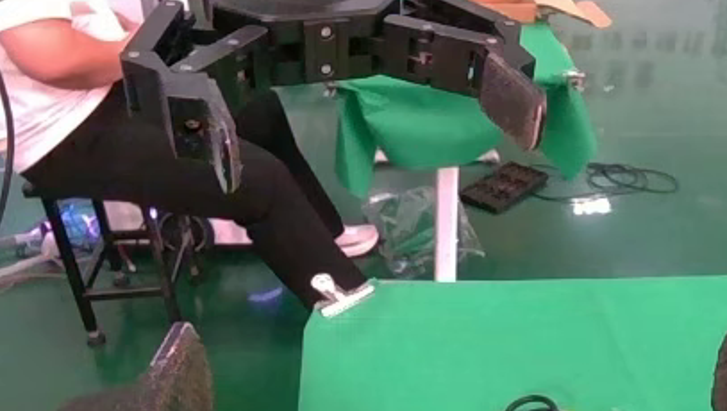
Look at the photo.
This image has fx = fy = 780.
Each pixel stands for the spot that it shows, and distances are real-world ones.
Question: Work out how far pixel (66, 149) is from pixel (90, 306).
Answer: 0.80 meters

Question: Quick one: depth of pixel (704, 186)?
Answer: 2.70 meters

Question: Estimate, in the real 3D scene, the distance from pixel (704, 186) to pixel (83, 333).
Answer: 2.08 meters

Question: Of pixel (150, 292) and pixel (66, 149), which lies nearer to the camera?
Answer: pixel (66, 149)

Question: Please compute the straight-line distance between pixel (399, 372) and pixel (354, 360).
Answer: 0.05 meters

Question: What's the z-distance of pixel (83, 333) from the camera?
Answer: 2.07 meters

Question: Please compare pixel (354, 360) and pixel (90, 306) and say which is nearer to the camera.
Answer: pixel (354, 360)

